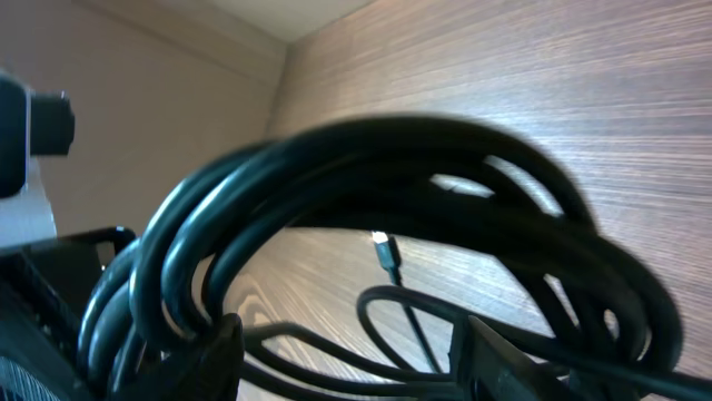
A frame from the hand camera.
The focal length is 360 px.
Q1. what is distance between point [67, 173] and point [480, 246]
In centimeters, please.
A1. My estimate is 83.5 cm.

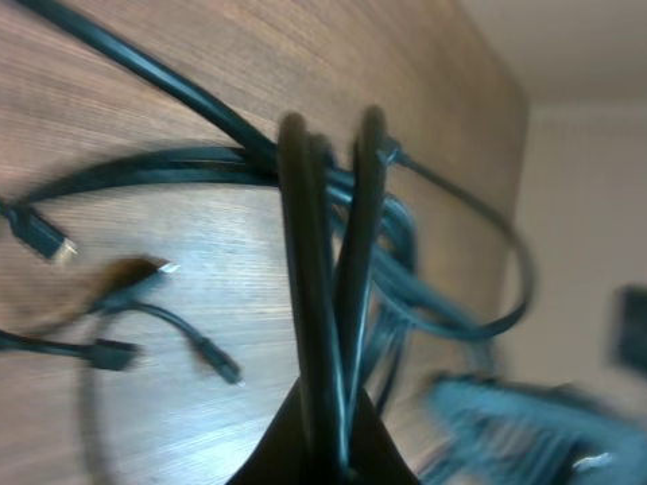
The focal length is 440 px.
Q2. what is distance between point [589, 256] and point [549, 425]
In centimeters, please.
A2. My estimate is 71.2 cm.

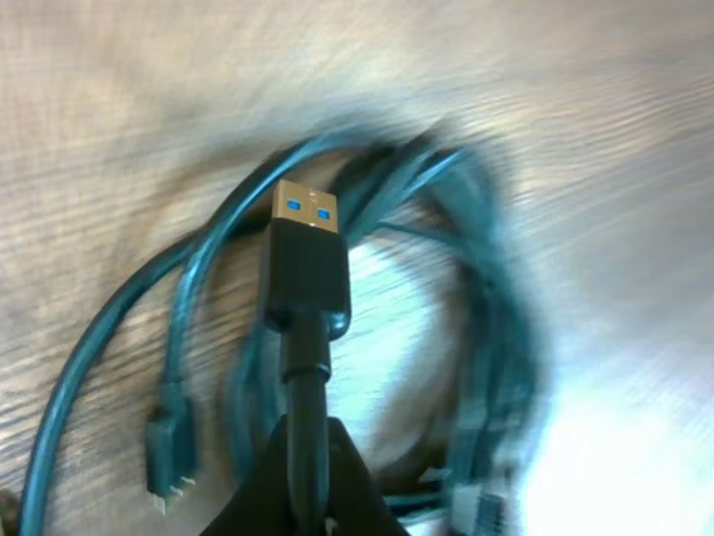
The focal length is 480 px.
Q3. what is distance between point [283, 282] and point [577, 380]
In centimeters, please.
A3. My estimate is 19.3 cm.

